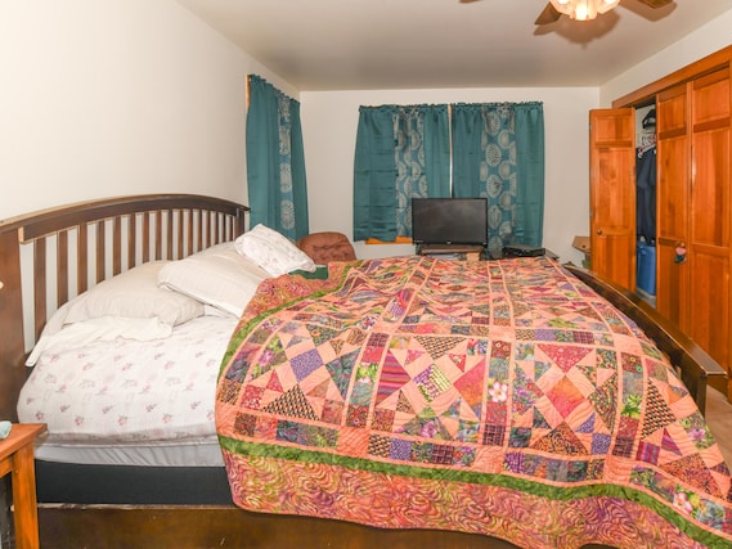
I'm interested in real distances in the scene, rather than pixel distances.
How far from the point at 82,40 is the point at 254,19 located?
1333mm

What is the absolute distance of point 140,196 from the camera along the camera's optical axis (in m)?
2.50

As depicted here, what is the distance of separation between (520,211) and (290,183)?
2360 millimetres

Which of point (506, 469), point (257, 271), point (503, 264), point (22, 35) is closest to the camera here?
point (506, 469)

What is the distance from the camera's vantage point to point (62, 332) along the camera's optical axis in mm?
1856

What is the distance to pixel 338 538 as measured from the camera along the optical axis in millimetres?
1623

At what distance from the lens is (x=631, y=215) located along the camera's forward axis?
4770mm

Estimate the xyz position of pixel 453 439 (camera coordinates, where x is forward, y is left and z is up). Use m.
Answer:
(1.54, -0.24, -0.46)

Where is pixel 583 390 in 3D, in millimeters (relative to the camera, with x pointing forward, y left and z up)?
(1524, -596, -317)

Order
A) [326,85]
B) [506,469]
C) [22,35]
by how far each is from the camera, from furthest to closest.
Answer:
1. [326,85]
2. [22,35]
3. [506,469]

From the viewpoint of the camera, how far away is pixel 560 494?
1.49 metres

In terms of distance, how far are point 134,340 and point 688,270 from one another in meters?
3.59

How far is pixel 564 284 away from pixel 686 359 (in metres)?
0.79

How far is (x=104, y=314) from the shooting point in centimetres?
195

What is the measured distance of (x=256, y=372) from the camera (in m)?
1.67

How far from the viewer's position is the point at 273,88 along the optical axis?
4414mm

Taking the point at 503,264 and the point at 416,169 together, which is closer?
the point at 503,264

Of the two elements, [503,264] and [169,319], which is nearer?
[169,319]

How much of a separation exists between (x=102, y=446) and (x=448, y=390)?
42.9 inches

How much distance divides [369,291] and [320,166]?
3540 mm

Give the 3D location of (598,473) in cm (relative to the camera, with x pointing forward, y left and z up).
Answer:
(149, -62, -53)

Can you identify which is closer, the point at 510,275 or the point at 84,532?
the point at 84,532

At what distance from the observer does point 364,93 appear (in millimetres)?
5625
